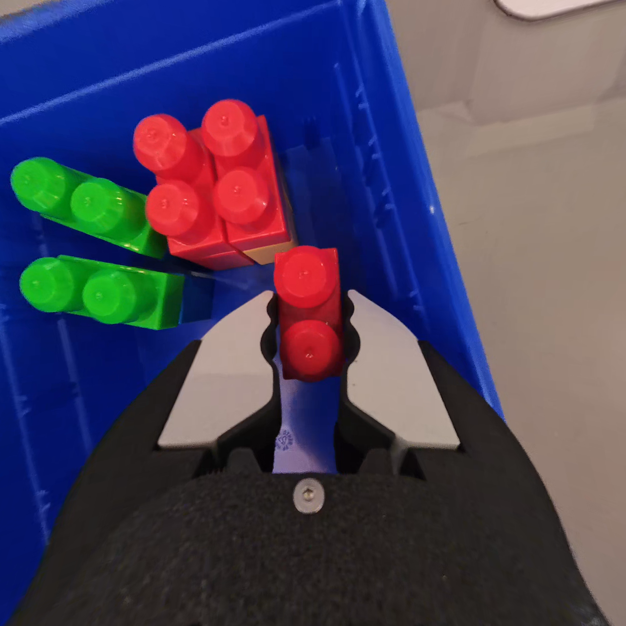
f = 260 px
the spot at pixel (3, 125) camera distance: 131 millimeters
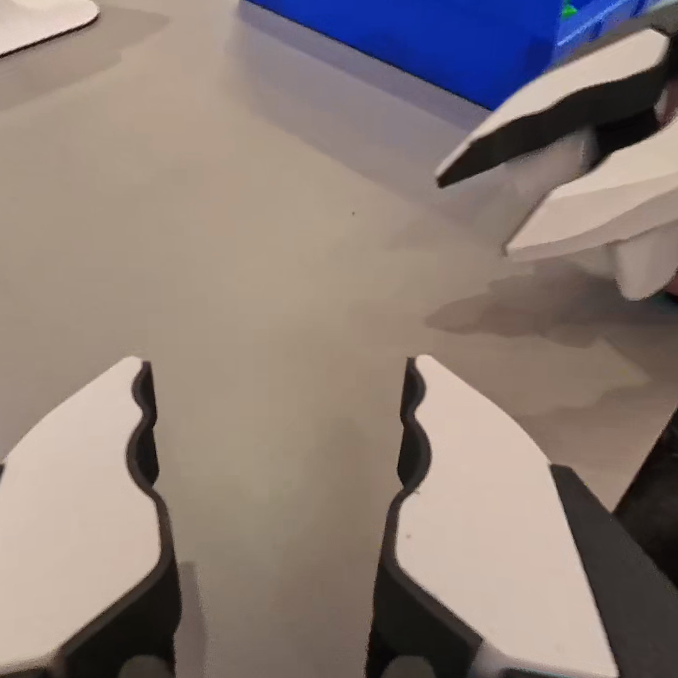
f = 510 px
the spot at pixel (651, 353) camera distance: 261 millimeters
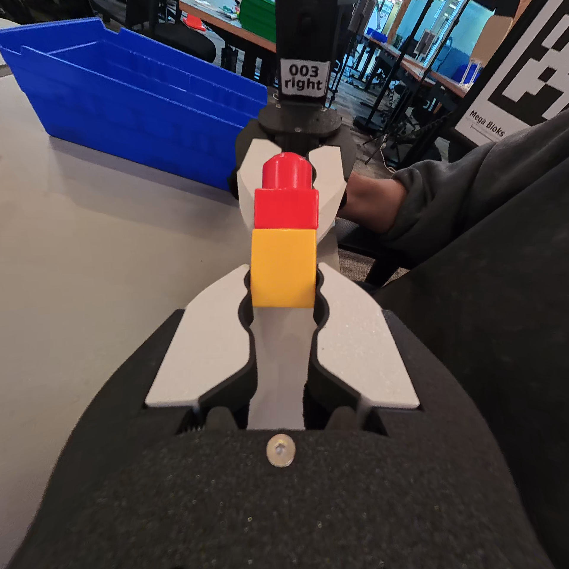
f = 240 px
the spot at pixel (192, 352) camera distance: 75 millimeters
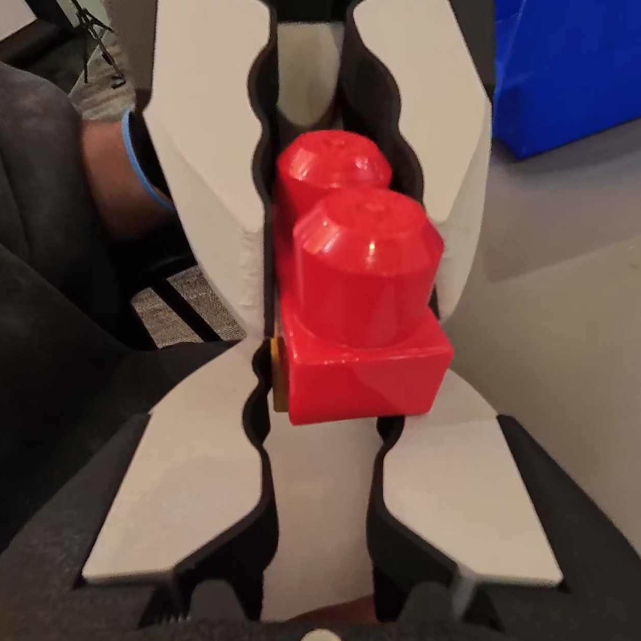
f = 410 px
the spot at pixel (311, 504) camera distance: 181 millimeters
